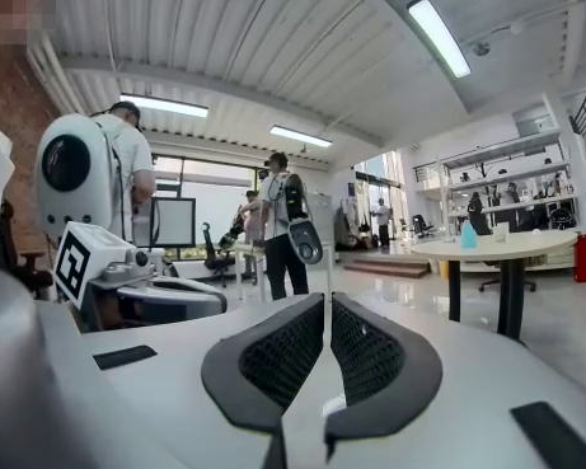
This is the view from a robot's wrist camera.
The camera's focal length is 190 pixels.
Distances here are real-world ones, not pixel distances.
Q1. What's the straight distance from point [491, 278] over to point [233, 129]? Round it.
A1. 5.0 m

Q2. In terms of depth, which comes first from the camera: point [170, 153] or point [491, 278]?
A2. point [491, 278]

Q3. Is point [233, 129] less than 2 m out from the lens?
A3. no

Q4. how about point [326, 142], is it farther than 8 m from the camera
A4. no

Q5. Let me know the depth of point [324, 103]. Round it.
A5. 2.5 m

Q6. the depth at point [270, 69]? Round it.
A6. 1.8 m

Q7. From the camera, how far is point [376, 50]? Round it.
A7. 1.4 m

